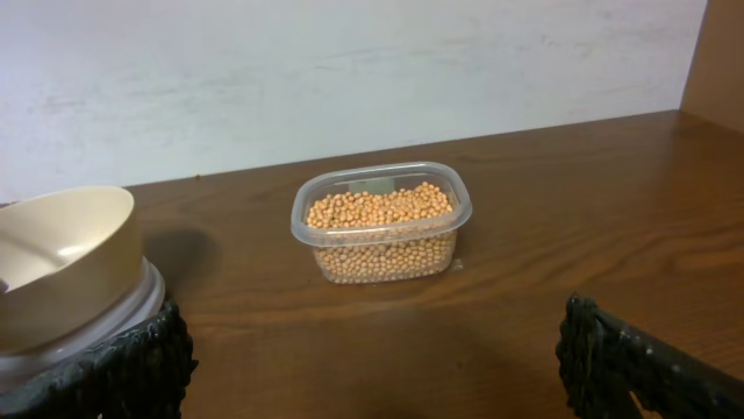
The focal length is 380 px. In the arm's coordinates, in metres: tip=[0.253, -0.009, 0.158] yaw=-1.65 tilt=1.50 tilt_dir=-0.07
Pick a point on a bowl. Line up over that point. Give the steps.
Bowl: pixel (71, 234)
Going straight down, the gripper lands: below the picture
Gap right in the picture ≈ -0.312 m
Gap up in the picture ≈ 0.246 m
Picture right, in the arm's axes = (cos(yaw), sin(yaw)) = (cos(-1.65), sin(-1.65)) = (-0.079, -0.997)
Picture up, in the arm's axes = (-sin(yaw), cos(yaw)) = (0.997, -0.079)
Move = gap right · picture right + gap up · picture up = -0.312 · (-0.079, -0.997) + 0.246 · (0.997, -0.079) = (0.270, 0.292) m
New position = tip + move = (0.253, -0.009) + (0.270, 0.292) = (0.523, 0.283) m
Distance to move = √(0.270² + 0.292²) = 0.398 m
Already lined up (within 0.02 m)? 0.398 ≥ 0.02, so no
